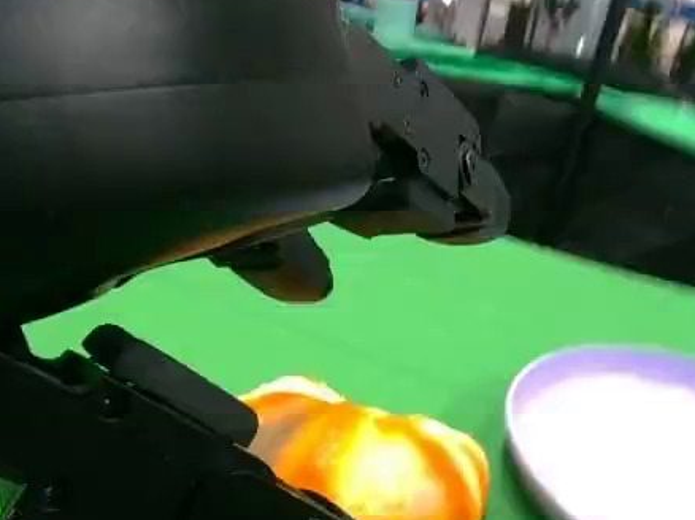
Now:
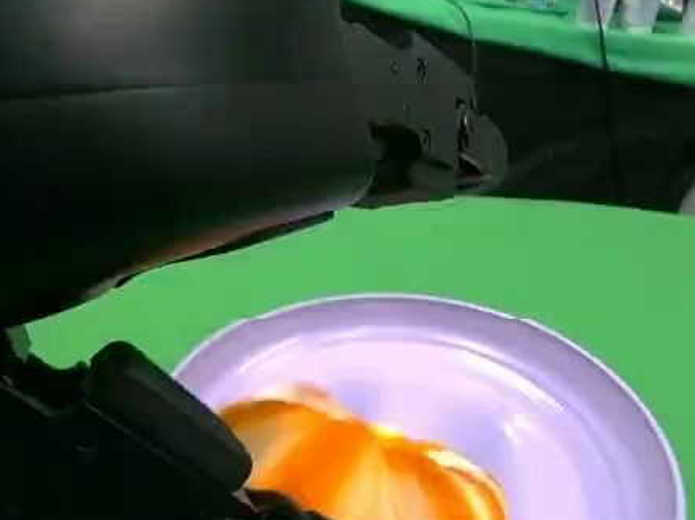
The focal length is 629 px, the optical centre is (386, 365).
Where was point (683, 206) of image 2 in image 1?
out of view
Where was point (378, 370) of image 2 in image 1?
[665, 422]
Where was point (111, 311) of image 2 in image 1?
[431, 331]
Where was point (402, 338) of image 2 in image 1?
[686, 402]
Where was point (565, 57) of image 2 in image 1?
out of view
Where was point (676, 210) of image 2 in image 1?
out of view
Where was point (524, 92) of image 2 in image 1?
out of view
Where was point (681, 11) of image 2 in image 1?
out of view
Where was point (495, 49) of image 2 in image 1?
out of view
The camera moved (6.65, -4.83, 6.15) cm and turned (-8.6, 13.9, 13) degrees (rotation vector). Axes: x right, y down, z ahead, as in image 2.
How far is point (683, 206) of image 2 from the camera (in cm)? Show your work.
Same point in image 1: out of view, so can't triangulate
Depth ≈ 101.4 cm
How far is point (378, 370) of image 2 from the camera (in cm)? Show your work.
Same point in image 1: (665, 422)
Lens distortion: small
Corrected for the turn = (665, 422) rotated by (8.6, -13.9, -13) degrees = (494, 284)
Disparity in x = 494 − 378 = 116 px
Pixels from centre = 494 − 386 = 108 px
Depth = (focal length × move right − pixels from centre × move ahead) ÷ disparity = (629 × 6.65 − 108 × 6.15) ÷ 116 = (4182.85 − 664.2) ÷ 116 = 3518.65 ÷ 116 = 30.3 cm
